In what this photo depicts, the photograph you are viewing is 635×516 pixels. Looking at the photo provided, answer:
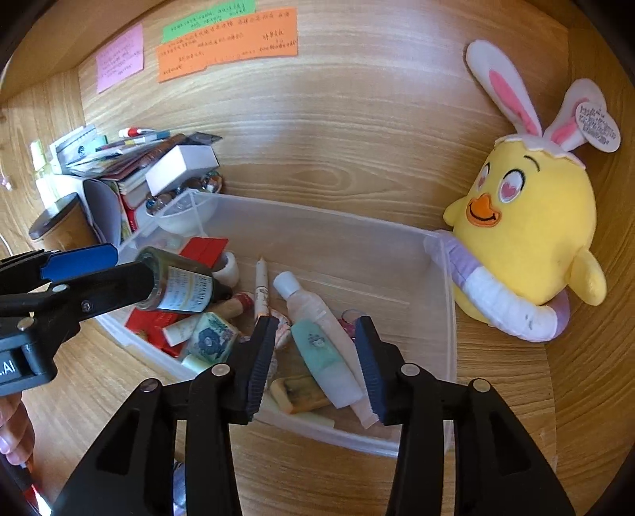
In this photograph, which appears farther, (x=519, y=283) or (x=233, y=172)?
(x=233, y=172)

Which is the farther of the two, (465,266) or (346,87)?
(346,87)

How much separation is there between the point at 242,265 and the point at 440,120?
264mm

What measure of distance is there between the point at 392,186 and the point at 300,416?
0.253 m

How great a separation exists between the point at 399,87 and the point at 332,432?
282 millimetres

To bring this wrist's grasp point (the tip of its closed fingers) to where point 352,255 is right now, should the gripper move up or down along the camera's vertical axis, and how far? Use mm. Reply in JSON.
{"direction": "up", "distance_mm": 43}

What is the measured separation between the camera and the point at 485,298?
13.2 centimetres

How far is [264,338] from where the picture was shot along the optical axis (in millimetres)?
96

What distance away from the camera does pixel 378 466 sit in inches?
4.61

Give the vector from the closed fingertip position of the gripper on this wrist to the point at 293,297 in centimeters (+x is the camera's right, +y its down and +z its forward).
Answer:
(-1.7, -0.8, 7.2)

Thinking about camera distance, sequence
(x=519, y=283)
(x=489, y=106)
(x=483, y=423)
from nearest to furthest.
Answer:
(x=483, y=423), (x=519, y=283), (x=489, y=106)

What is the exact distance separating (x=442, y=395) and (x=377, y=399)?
0.023 meters

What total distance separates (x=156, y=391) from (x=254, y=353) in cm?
3.9

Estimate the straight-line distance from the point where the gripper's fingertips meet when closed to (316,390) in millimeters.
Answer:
49

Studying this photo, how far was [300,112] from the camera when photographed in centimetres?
23.7

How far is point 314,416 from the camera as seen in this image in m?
0.134

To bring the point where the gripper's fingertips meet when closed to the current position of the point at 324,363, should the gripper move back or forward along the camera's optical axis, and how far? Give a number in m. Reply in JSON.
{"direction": "forward", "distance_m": 0.024}

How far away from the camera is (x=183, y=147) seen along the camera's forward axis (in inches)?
9.15

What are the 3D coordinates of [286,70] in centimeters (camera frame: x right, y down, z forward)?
(-2.8, -20.9, 20.4)

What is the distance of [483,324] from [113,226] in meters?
0.460

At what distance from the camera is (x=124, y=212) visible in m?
0.250

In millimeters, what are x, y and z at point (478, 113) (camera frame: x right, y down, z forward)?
(174, -159, 179)

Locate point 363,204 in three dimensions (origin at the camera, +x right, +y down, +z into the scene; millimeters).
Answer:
(63, -73, 293)

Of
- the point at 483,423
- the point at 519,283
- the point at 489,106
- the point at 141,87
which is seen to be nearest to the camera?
the point at 483,423

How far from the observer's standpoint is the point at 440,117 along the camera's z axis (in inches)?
7.83

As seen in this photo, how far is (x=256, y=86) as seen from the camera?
0.732 ft

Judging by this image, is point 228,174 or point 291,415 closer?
point 291,415
